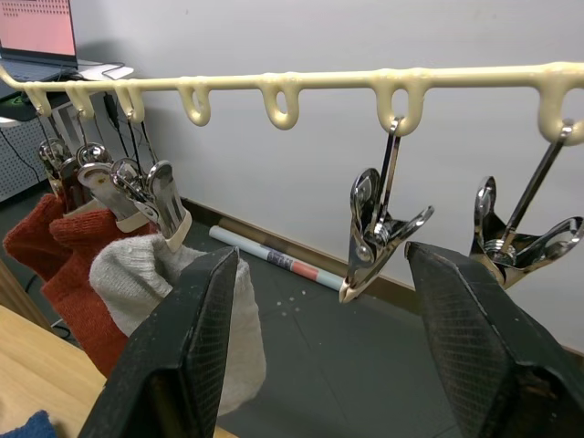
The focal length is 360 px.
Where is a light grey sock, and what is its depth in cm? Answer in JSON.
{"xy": [134, 273], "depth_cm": 16.9}
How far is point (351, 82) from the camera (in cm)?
11.4
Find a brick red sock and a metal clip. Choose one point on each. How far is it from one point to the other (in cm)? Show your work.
Brick red sock: at (29, 242), depth ≈ 21.0 cm
Metal clip: at (368, 246), depth ≈ 13.0 cm
Gap across the image ≈ 18.7 cm
Depth gap = 21.0 - 13.0 = 8.0 cm
Distance = √(gap across the image² + depth gap²) = √(18.7² + 8.0²) = 20.3 cm
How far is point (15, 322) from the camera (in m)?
0.352
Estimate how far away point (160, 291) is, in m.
0.171
